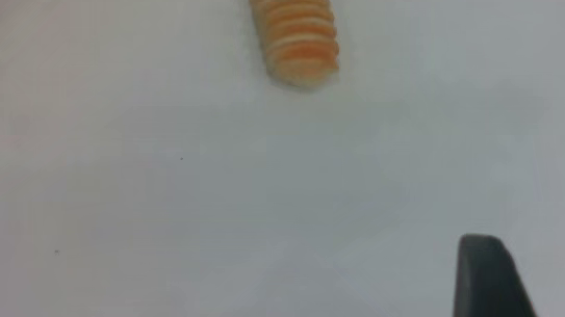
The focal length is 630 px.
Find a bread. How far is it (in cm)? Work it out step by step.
Pixel: (292, 14)
Opposite edges: (254, 21), (329, 2)
Size in pixels = sqrt((329 - 254)^2 + (21 - 2)^2) = 77 px
True size ≈ 6.3 cm
Distance = focal length * true size / size in pixels = 630 * 6.3 / 77 = 51.5 cm
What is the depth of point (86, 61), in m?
0.515
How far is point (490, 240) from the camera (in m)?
0.447
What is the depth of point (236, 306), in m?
0.419
